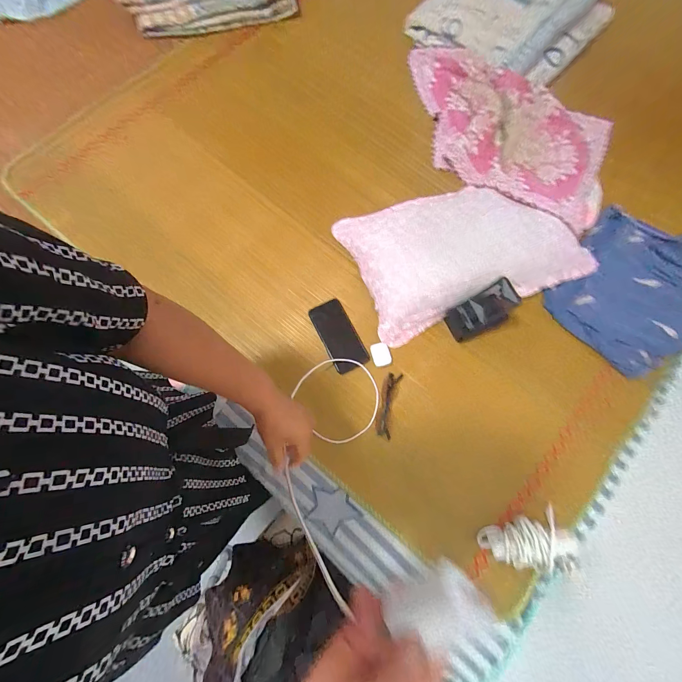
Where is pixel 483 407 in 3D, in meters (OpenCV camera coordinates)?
(0.306, 0.144, 0.668)

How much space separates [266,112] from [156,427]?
933mm

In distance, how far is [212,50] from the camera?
89.3cm

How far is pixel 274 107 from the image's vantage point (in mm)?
867

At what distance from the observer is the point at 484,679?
0.54 meters

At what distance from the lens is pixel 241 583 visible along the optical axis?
70.1cm

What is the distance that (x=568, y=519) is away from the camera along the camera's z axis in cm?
57.9

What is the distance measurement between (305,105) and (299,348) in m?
0.70

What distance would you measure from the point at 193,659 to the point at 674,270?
141.8cm

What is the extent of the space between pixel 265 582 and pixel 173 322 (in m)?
0.67

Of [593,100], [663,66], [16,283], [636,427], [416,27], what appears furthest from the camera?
[593,100]

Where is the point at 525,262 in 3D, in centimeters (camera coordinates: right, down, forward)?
(41.0, -17.4, 68.9)

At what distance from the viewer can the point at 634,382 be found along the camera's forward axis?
0.66m

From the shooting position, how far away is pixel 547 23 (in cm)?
81.9

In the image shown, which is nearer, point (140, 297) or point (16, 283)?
point (16, 283)

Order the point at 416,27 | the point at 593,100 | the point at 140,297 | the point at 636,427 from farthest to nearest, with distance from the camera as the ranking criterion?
the point at 593,100 → the point at 416,27 → the point at 636,427 → the point at 140,297

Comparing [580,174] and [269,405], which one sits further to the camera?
[580,174]

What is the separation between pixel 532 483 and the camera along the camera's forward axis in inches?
24.18

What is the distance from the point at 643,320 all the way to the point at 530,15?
942 mm

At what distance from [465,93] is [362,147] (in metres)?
0.34

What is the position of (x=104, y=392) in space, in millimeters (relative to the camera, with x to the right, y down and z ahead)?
(-173, 38, 226)

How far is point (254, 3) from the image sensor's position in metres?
0.88

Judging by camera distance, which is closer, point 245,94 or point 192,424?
point 192,424
